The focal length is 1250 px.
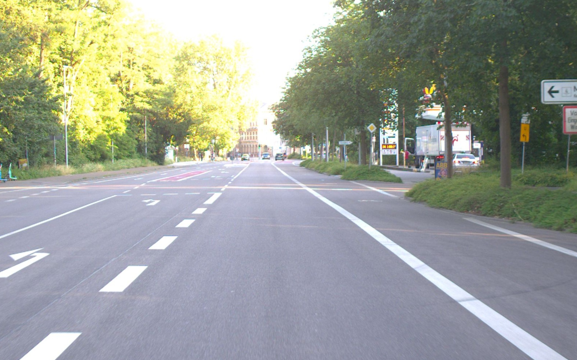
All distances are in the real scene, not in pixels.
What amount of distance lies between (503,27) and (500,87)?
598cm

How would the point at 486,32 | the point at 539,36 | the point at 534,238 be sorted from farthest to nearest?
1. the point at 539,36
2. the point at 486,32
3. the point at 534,238

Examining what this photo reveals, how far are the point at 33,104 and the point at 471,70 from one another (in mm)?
47655

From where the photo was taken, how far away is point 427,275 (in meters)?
16.1

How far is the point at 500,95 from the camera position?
111 ft

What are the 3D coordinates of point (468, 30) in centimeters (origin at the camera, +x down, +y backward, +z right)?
(-382, -3197, 461)

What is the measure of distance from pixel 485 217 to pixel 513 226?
9.36 ft

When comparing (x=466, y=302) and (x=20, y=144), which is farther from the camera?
(x=20, y=144)

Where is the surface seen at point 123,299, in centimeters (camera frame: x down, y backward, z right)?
(124, -1301, -173)

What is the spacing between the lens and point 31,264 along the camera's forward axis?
689 inches

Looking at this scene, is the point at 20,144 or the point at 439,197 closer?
the point at 439,197

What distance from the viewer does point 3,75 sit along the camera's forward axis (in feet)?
234

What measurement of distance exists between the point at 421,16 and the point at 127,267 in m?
15.4

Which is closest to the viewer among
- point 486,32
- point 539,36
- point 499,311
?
point 499,311

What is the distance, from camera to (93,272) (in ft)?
52.4

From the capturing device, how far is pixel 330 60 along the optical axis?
2746 inches

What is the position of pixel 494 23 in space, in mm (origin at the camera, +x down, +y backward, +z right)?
(-3499, -28055, 4626)

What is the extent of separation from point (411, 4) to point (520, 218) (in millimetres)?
5740

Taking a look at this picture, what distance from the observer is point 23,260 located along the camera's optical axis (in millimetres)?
18284

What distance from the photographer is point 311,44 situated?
241 feet

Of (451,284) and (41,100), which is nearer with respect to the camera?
(451,284)

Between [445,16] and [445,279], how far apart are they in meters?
13.2

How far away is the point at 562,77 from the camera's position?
29347 mm
